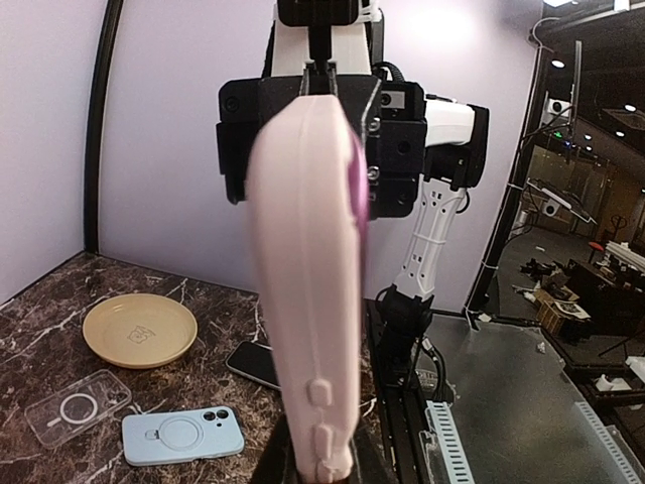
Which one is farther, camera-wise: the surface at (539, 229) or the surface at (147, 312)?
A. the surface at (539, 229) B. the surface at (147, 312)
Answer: A
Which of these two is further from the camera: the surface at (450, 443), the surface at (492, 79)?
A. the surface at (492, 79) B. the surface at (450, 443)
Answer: A
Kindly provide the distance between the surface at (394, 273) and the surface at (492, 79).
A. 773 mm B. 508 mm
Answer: B
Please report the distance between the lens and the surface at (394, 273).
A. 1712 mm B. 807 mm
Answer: B
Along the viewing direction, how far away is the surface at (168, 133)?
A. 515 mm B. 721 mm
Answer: B
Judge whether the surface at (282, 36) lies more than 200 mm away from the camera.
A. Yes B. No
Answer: B
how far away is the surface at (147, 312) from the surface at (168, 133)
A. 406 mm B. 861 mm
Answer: A
